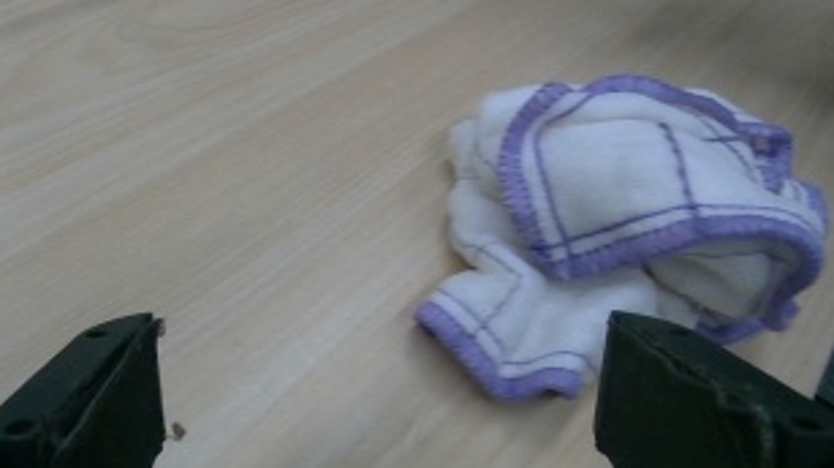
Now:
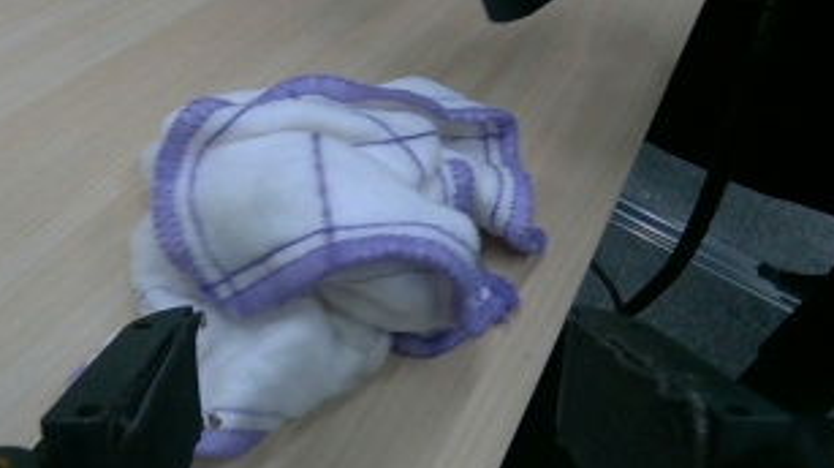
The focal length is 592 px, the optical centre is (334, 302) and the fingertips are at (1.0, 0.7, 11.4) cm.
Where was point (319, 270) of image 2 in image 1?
[684, 240]
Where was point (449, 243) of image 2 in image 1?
[809, 231]
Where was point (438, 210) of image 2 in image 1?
[784, 204]
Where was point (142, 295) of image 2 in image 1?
[481, 249]
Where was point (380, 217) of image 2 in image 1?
[742, 201]
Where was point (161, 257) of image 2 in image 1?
[498, 217]
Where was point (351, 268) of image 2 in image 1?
[720, 240]
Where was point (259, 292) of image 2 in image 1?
[600, 257]
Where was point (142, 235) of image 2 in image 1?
[468, 198]
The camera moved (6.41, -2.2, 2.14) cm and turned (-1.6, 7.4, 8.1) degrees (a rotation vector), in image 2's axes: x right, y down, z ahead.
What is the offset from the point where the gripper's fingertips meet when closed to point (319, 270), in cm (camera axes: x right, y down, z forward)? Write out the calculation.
Same point in image 1: (684, 240)
Lens distortion: small
Corrected for the turn = (684, 240) rotated by (1.6, -7.4, -8.1) degrees = (577, 187)
Parallax in x = 577 − 319 = 258 px
Pixels from centre = 577 − 334 = 243 px
Depth = (focal length × move right − pixels from centre × move ahead) ÷ parallax = (592 × 6.41 − 243 × 2.14) ÷ 258 = (3794.72 − 520.02) ÷ 258 = 3274.7 ÷ 258 = 12.7 cm
Right of the camera = (x − centre x) × depth ÷ focal length = (319 − 334) × 12.7 ÷ 592 = -0.3 cm
Down from the camera = (y − centre y) × depth ÷ focal length = (270 − 302) × 12.7 ÷ 592 = -0.7 cm
From the fingertips = (right, down, depth) − fingertips = (-0.3, -0.7, 12.7) − (1.0, 0.7, 11.4) = (-1.3, -1.4, 1.3) cm
Would closing now pinch that exact spot? no
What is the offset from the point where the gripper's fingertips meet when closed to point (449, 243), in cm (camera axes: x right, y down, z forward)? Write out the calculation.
Same point in image 1: (809, 231)
Lens distortion: small
Corrected for the turn = (809, 231) rotated by (1.6, -7.4, -8.1) degrees = (683, 165)
Parallax in x = 683 − 449 = 234 px
Pixels from centre = 683 − 334 = 349 px
Depth = (focal length × move right − pixels from centre × move ahead) ÷ parallax = (592 × 6.41 − 349 × 2.14) ÷ 234 = (3794.72 − 746.86) ÷ 234 = 3047.86 ÷ 234 = 13.0 cm
Right of the camera = (x − centre x) × depth ÷ focal length = (449 − 334) × 13.0 ÷ 592 = 2.5 cm
Down from the camera = (y − centre y) × depth ÷ focal length = (243 − 302) × 13.0 ÷ 592 = -1.3 cm
From the fingertips = (right, down, depth) − fingertips = (2.5, -1.3, 13.0) − (1.0, 0.7, 11.4) = (1.5, -2.0, 1.6) cm
Would closing now pinch that exact spot? no
